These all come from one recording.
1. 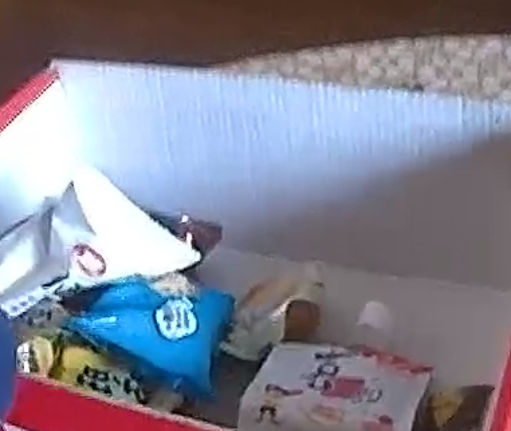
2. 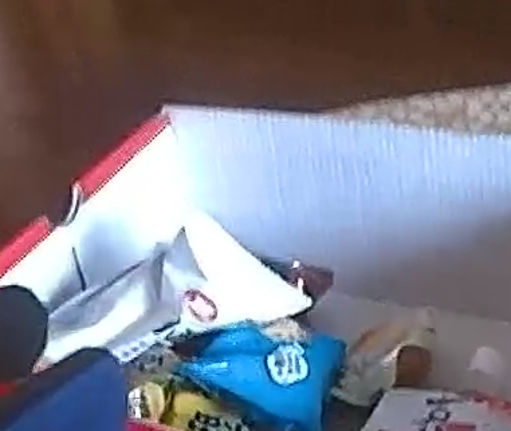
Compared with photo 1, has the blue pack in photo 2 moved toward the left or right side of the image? Right.
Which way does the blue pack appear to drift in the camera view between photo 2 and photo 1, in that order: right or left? Left.
